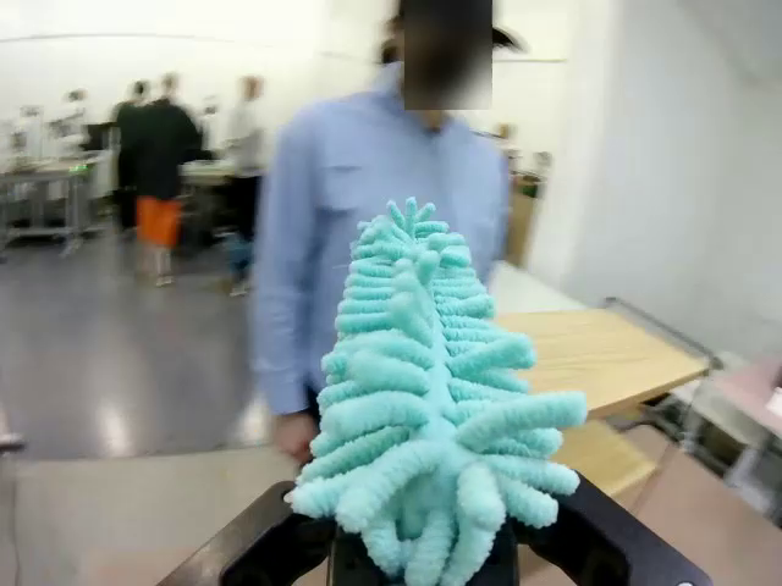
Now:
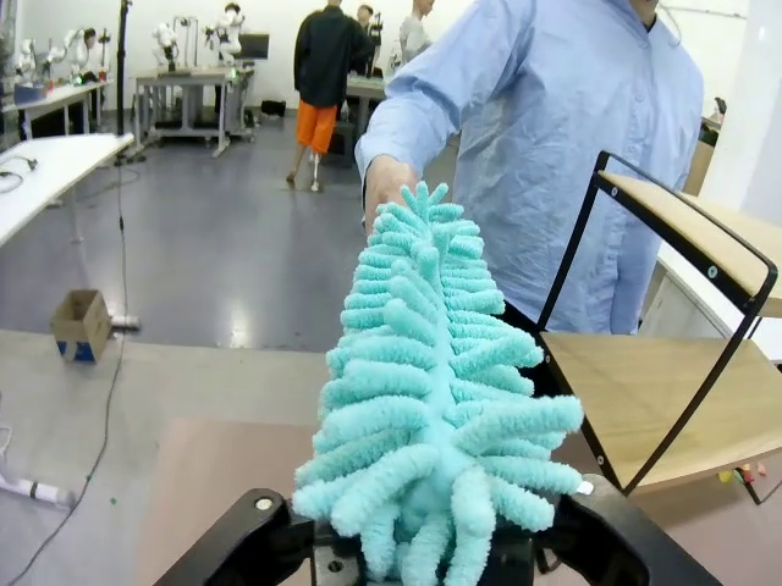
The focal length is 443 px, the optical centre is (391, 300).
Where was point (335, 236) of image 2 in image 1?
[191, 327]
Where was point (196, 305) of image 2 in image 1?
[70, 418]
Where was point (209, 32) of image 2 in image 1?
[53, 123]
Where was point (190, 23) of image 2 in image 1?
[36, 114]
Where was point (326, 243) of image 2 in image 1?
[184, 336]
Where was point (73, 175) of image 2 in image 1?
out of view
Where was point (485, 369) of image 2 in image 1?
moved
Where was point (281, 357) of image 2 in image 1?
[160, 459]
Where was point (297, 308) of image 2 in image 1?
[166, 407]
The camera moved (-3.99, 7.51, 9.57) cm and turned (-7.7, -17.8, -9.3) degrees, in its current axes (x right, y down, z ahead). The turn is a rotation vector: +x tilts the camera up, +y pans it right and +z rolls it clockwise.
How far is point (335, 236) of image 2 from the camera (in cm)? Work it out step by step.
Same point in image 1: (191, 327)
Lens distortion: too large to triangulate
Depth by eye ≈ 299.9 cm
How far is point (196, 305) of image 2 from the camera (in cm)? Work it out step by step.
Same point in image 1: (70, 418)
Lens distortion: too large to triangulate
Depth by eye ≈ 211.6 cm
